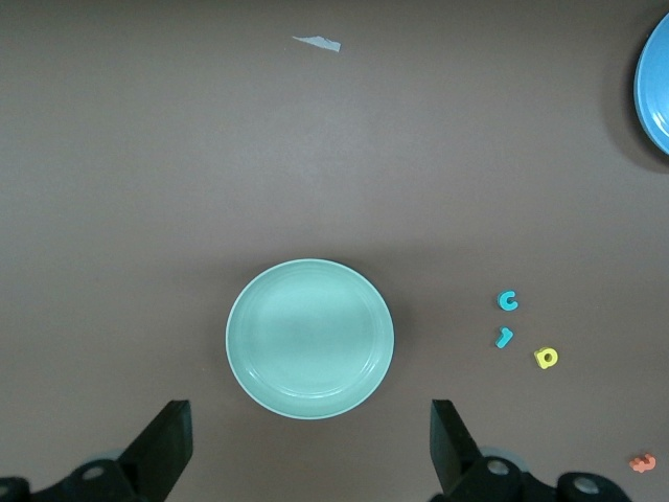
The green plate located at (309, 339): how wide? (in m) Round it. 0.20 metres or so.
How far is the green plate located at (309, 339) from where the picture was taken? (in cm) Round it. Around 50 centimetres.
